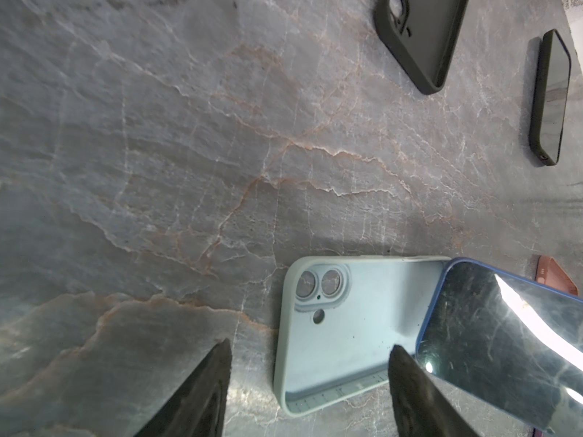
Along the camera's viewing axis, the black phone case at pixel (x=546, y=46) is 12 inches out.
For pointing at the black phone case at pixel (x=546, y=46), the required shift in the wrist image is up.
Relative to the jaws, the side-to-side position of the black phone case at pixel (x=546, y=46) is 12 inches to the right.
